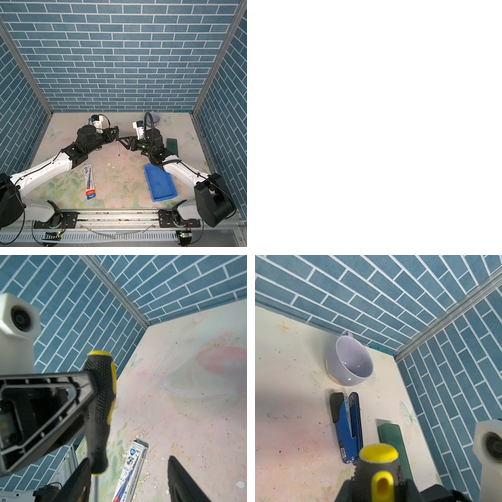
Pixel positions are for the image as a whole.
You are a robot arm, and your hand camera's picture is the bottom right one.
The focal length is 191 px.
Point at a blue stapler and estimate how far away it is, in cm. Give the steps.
Pixel: (346, 427)
Edge pixels: (335, 429), (361, 426)
Span in pixels = sqrt((361 - 335)^2 + (429 - 426)^2) = 26 px
True span ≈ 5.5 cm
Depth = focal length * true span / span in pixels = 191 * 5.5 / 26 = 40.4 cm
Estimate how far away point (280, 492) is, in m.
0.291
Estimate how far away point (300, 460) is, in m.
0.333
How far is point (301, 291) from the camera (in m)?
0.470
